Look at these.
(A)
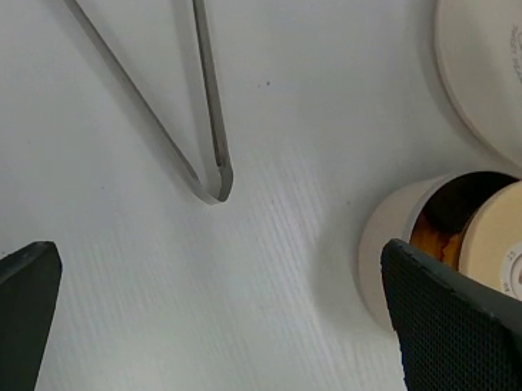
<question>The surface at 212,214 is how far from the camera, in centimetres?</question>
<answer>35.3 cm.</answer>
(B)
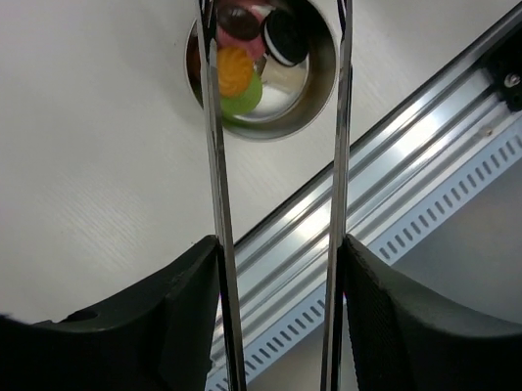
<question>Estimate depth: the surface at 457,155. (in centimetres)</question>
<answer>38.9 cm.</answer>
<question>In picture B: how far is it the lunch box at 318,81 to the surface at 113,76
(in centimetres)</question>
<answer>17.7 cm.</answer>
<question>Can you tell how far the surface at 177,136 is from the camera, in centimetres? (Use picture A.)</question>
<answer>35.1 cm.</answer>
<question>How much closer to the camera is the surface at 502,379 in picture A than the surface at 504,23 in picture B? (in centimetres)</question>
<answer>26.5 cm.</answer>
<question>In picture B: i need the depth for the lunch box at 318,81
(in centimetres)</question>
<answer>32.3 cm.</answer>
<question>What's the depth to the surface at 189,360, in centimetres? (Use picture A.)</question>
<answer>33.9 cm.</answer>
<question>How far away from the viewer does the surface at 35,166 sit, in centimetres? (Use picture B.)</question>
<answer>34.9 cm.</answer>
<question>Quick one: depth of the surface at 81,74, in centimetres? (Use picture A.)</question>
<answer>33.7 cm.</answer>
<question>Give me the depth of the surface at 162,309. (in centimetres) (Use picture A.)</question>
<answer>33.7 cm.</answer>
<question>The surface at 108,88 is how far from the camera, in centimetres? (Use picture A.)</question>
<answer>34.2 cm.</answer>
